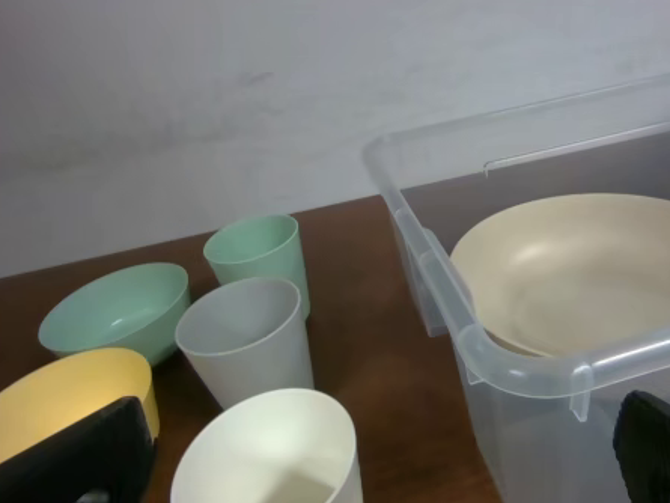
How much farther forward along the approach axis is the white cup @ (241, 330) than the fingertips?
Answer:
~20.3 cm
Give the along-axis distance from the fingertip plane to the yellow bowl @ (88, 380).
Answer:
~19.3 cm
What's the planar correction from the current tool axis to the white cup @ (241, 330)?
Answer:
10.0 cm left, 12.4 cm down
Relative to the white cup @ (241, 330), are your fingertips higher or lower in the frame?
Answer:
lower
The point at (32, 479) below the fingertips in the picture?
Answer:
yes
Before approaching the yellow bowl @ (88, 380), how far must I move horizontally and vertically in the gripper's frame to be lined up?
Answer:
21.1 cm left, 16.1 cm down
